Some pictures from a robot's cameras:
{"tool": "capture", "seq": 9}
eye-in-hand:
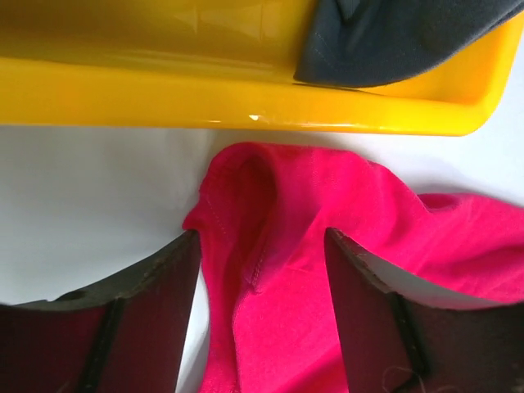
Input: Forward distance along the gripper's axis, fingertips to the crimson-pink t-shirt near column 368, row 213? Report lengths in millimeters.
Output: about 19mm
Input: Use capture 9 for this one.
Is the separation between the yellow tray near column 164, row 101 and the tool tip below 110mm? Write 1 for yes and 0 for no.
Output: 1
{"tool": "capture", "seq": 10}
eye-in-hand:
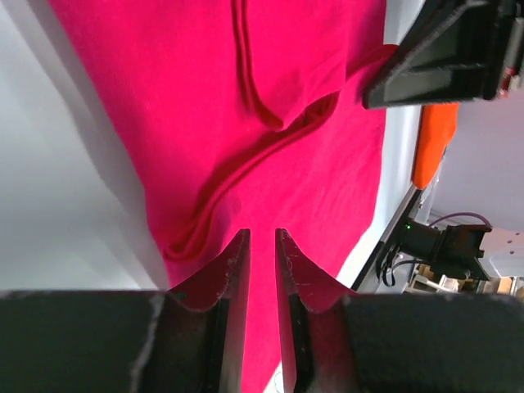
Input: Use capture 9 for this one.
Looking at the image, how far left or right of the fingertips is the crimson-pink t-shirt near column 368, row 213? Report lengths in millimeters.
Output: right by 59mm
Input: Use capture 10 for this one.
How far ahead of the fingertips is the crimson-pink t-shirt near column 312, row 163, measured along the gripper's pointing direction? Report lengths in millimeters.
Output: about 69mm
